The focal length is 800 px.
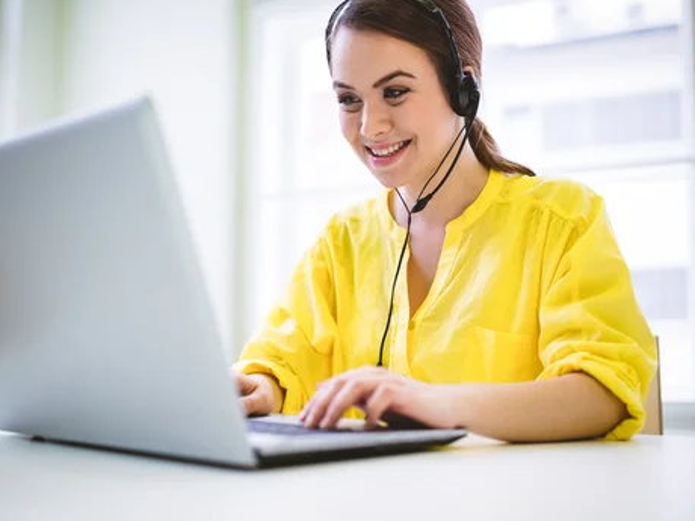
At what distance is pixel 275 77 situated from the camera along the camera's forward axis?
326cm

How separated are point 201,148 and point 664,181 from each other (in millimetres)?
1694

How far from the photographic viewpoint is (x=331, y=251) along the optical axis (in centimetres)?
137

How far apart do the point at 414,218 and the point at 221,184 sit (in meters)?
1.88

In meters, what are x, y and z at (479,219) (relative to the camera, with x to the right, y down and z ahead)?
(0.20, -0.06, 1.22)

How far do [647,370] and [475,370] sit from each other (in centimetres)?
27

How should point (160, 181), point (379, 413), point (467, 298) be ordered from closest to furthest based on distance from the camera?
1. point (160, 181)
2. point (379, 413)
3. point (467, 298)

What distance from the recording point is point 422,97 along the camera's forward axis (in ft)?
3.89

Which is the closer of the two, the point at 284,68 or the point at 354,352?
the point at 354,352

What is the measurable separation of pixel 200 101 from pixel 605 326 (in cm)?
251

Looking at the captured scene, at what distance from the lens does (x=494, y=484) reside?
0.53 meters

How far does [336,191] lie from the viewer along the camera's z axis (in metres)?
3.05

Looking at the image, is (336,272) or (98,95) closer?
(336,272)

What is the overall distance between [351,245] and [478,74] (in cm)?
35

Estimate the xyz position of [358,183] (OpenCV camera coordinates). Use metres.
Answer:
(0.04, -0.29, 2.98)

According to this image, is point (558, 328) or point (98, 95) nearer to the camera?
point (558, 328)

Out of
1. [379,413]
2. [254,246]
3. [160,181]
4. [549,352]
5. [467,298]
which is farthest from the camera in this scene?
[254,246]

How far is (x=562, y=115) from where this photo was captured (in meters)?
2.95

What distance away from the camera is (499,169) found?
1.30 metres

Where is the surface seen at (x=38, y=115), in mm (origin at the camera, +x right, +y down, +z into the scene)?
(-1294, -608, 3276)

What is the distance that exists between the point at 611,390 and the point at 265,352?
1.80ft

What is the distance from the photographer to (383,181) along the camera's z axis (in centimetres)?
127

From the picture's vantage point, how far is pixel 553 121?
9.71 feet
